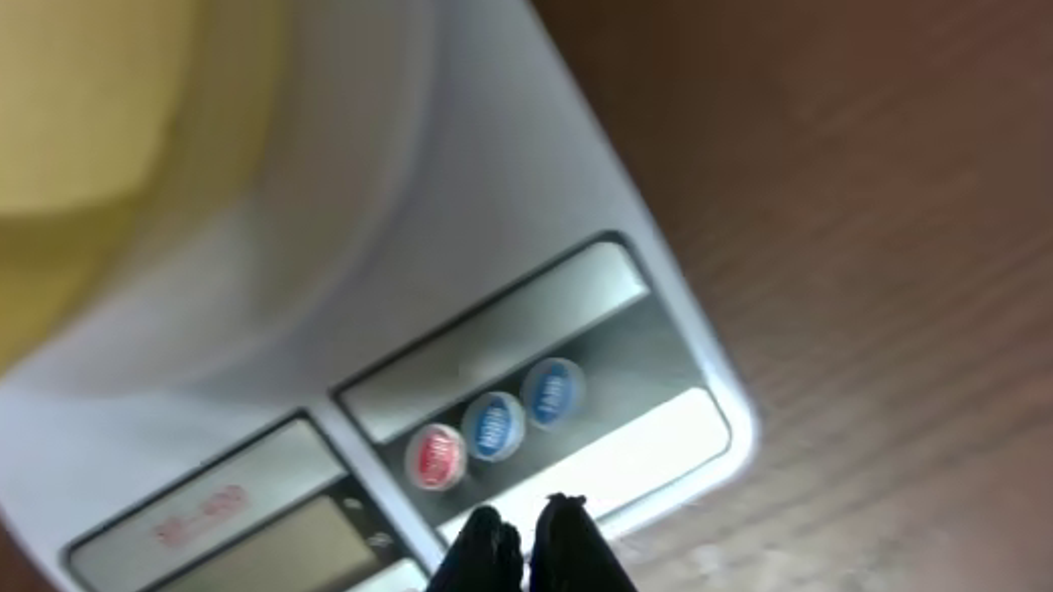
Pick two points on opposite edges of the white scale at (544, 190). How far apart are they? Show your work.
Physical size: about 14.9 cm
Edges: (16, 537), (630, 187)
Size in pixels = sqrt((630 - 16)^2 + (537 - 187)^2) = 707 px
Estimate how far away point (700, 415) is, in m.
0.136
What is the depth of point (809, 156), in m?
0.144
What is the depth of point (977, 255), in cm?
14.6
